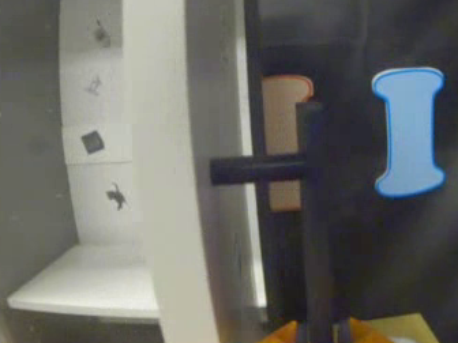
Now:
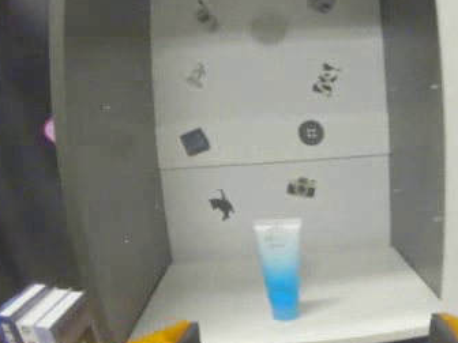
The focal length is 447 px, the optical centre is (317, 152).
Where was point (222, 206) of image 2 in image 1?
[117, 197]
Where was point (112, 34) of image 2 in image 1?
[7, 58]
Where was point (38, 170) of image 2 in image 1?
out of view
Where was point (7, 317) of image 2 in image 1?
out of view
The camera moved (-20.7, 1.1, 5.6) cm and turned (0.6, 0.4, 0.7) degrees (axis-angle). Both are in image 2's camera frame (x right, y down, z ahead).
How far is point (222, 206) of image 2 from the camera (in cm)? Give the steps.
Match in image 1: (117, 197)
Lens distortion: too large to triangulate
Depth by eye ≈ 63.8 cm
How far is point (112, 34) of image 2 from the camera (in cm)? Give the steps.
Match in image 1: (7, 58)
Lens distortion: too large to triangulate
Depth by eye ≈ 44.2 cm
